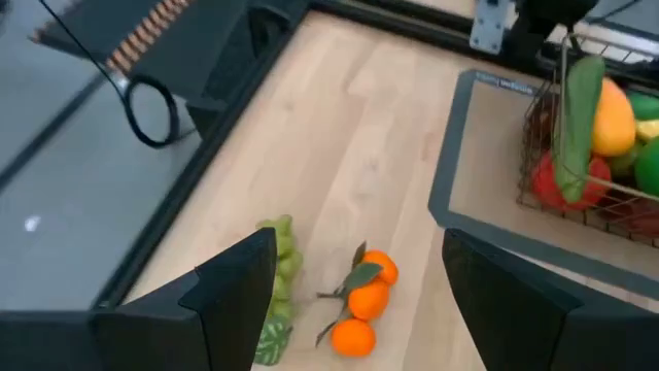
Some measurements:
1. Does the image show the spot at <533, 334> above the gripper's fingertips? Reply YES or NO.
NO.
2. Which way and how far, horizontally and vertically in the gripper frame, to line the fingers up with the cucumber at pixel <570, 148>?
24.2 cm right / 2.5 cm down.
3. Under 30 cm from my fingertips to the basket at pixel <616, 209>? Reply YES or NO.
NO.
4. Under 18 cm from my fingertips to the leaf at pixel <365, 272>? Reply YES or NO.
NO.
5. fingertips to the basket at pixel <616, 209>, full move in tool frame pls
33.0 cm right / 10.3 cm down / 26.8 cm forward.
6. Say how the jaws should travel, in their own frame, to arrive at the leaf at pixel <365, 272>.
2.2 cm right / 13.9 cm down / 19.1 cm forward.
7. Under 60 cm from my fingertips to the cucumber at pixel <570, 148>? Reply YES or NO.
YES.
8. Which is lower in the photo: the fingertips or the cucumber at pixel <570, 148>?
The fingertips.
